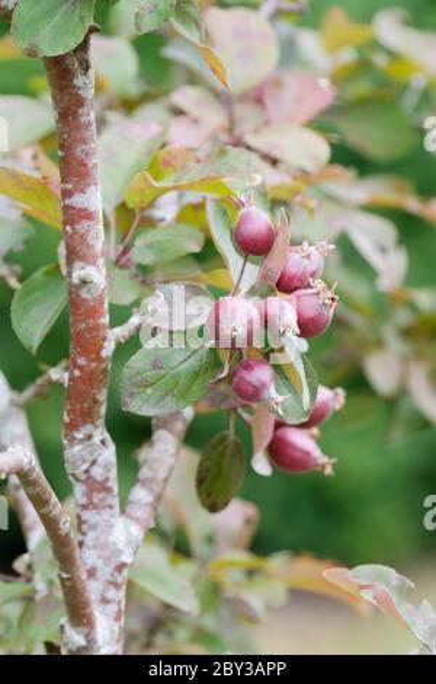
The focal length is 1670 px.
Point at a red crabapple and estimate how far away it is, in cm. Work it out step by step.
Location: (297, 451)
Edges: (272, 438), (332, 470)
Size in the image = √((332 - 272)² + (470 - 438)²) = 68 px
Actual size ≈ 3.3 cm
Depth = focal length × actual size / size in the image = 1670 × 3.3 / 68 = 81.0 cm
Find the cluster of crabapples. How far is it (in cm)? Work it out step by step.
Location: (276, 320)
Edges: (256, 207), (294, 472)
Size in the image = √((294 - 256)² + (472 - 207)²) = 268 px
Actual size ≈ 11.6 cm
Depth = focal length × actual size / size in the image = 1670 × 11.6 / 268 = 72.3 cm
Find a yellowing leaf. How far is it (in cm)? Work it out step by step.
Location: (191, 176)
Edges: (127, 194), (249, 162)
Size in the image = √((249 - 127)² + (194 - 162)²) = 126 px
Actual size ≈ 6.1 cm
Depth = focal length × actual size / size in the image = 1670 × 6.1 / 126 = 80.8 cm
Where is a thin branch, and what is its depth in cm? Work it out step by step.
Location: (89, 338)
Edges: (71, 54), (111, 652)
Size in the image = √((111 - 71)² + (652 - 54)²) = 599 px
Actual size ≈ 26.9 cm
Depth = focal length × actual size / size in the image = 1670 × 26.9 / 599 = 75.0 cm
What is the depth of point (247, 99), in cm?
106.5
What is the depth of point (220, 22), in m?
1.038
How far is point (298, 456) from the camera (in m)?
0.816
